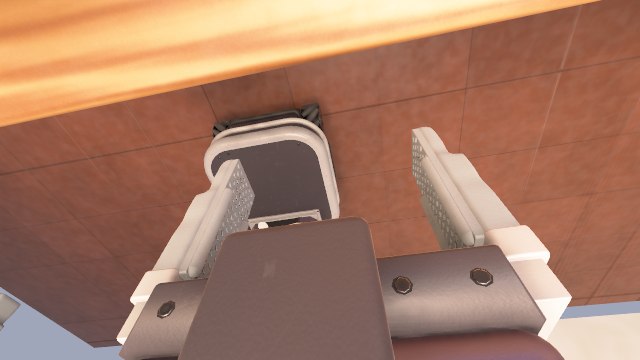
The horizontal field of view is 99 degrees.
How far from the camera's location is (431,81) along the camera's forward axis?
3.105 feet

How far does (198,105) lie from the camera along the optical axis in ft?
3.301

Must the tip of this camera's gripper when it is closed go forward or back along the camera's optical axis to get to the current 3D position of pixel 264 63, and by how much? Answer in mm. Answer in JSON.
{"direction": "forward", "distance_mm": 76}

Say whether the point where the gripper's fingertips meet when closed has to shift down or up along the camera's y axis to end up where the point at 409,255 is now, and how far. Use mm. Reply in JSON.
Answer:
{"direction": "down", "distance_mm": 28}

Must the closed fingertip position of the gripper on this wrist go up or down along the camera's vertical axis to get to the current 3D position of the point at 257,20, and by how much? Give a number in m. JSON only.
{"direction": "up", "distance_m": 0.116}

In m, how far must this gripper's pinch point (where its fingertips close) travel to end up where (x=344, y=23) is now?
0.128

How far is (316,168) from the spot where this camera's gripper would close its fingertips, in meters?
0.711

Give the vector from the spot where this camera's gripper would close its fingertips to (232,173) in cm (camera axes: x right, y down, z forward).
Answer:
(-5.0, 0.5, -1.4)

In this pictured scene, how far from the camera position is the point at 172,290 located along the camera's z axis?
7.7 cm

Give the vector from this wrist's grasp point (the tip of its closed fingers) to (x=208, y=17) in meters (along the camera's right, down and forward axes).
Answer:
(-0.090, -0.117, 0.056)

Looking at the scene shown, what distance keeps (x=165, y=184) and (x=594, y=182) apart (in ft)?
6.149

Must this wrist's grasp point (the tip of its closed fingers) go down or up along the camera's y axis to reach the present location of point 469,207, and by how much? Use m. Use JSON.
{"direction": "down", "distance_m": 0.018}

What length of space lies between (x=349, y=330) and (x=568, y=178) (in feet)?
5.122

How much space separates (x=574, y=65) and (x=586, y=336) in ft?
6.086

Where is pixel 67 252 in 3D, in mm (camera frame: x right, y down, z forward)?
(-1386, 398, 1514)

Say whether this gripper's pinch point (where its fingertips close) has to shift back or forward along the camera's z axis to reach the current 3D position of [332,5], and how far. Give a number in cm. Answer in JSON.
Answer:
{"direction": "forward", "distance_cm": 5.0}

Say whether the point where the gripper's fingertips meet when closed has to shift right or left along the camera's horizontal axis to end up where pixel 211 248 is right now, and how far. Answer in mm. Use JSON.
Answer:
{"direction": "left", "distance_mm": 48}

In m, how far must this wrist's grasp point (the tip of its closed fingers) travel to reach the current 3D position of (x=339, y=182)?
1.054

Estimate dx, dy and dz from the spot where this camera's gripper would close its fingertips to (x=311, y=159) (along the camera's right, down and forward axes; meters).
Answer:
(-0.030, -0.055, 0.691)

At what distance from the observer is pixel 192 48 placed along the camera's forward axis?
0.745 feet
